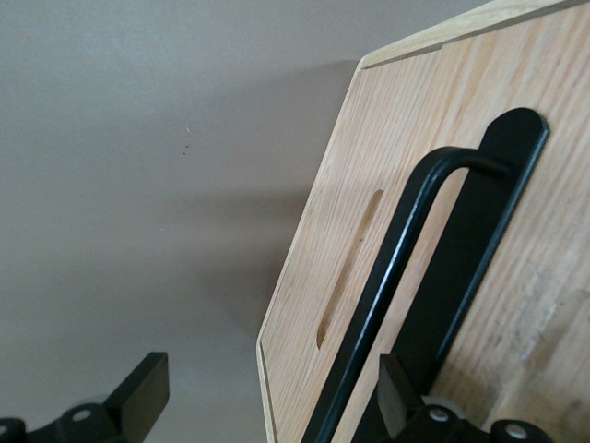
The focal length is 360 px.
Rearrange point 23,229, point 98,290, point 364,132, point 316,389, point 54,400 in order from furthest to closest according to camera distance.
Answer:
point 54,400
point 98,290
point 23,229
point 364,132
point 316,389

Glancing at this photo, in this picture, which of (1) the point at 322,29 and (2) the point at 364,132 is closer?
(2) the point at 364,132

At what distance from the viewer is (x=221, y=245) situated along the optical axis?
38.4cm

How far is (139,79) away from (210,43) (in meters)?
0.072

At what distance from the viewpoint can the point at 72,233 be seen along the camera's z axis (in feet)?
1.142

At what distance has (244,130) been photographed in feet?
1.157

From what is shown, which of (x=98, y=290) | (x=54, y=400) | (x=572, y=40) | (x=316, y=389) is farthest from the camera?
(x=54, y=400)

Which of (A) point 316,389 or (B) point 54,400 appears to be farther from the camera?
(B) point 54,400

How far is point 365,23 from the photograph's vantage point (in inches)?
13.58

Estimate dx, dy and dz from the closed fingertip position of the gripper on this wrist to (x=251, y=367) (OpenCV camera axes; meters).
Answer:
(-0.045, 0.123, 0.279)

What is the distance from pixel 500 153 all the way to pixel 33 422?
518 millimetres

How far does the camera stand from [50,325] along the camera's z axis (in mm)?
371

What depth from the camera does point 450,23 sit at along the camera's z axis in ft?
0.673

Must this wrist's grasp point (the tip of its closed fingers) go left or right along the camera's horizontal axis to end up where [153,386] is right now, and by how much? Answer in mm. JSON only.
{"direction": "left", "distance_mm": 41}

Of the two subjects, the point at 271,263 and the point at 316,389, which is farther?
the point at 271,263

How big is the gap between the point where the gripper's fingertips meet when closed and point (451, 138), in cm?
12.9

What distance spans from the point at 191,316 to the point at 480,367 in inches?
13.29

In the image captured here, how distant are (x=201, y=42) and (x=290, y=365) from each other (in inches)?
11.59

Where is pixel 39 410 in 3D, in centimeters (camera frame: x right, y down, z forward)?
(-28.8, 20.4, 39.7)

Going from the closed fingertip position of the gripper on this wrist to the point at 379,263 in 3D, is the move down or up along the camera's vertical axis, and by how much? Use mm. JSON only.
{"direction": "up", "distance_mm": 39}

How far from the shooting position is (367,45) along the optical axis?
1.154 feet

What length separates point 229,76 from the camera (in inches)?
13.16

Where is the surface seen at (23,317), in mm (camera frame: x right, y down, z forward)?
(-280, 92, 363)

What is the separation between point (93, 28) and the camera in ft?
0.987

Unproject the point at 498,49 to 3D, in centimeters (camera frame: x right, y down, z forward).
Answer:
(8.8, -7.8, 15.6)

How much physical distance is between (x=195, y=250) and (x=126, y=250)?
68mm

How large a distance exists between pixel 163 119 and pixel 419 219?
286 mm
